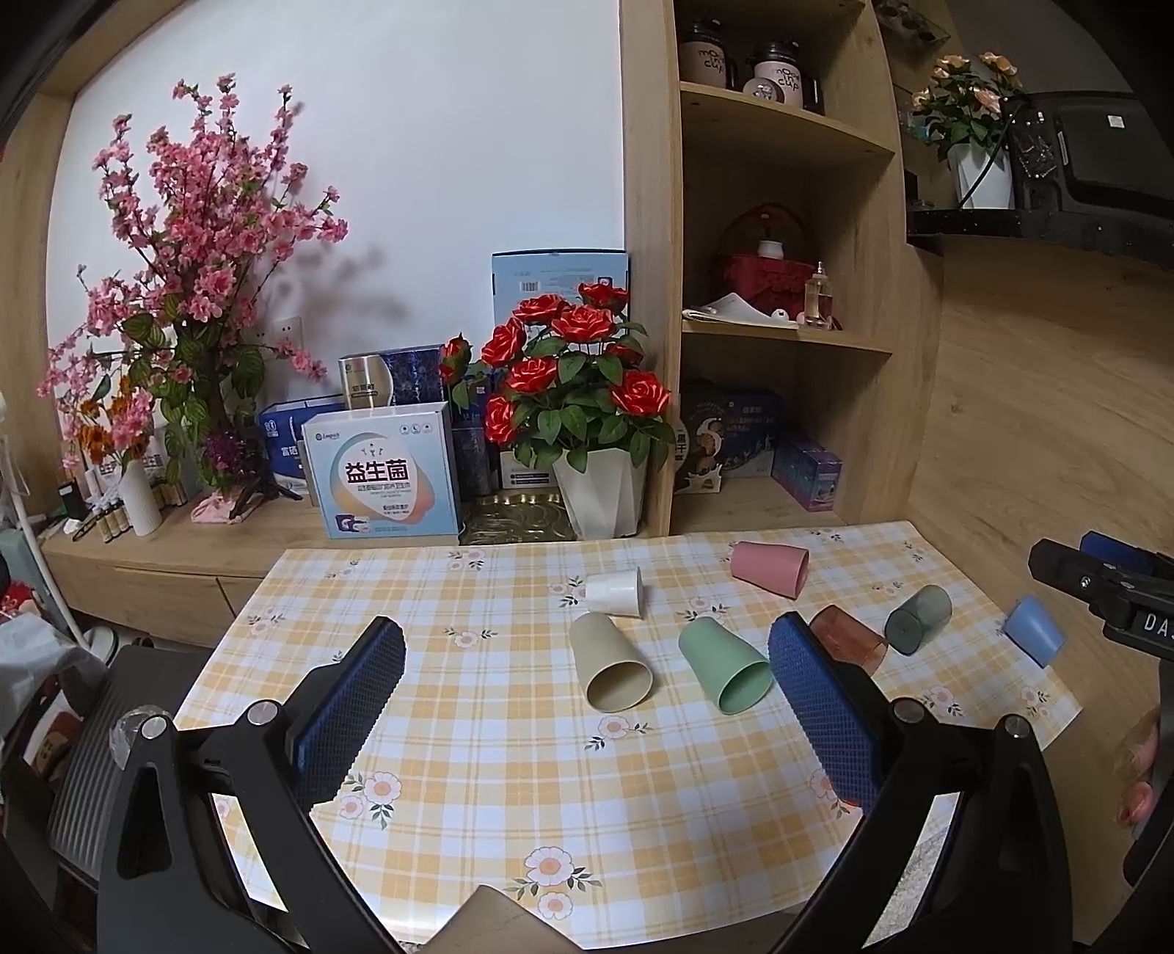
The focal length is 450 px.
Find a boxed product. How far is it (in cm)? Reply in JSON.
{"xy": [381, 465], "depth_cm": 74.1}
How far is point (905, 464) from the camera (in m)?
0.728
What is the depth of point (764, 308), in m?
0.779
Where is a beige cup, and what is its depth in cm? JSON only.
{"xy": [593, 643], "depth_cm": 44.7}
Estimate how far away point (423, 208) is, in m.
0.805
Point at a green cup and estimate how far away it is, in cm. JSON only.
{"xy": [731, 671], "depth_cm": 39.5}
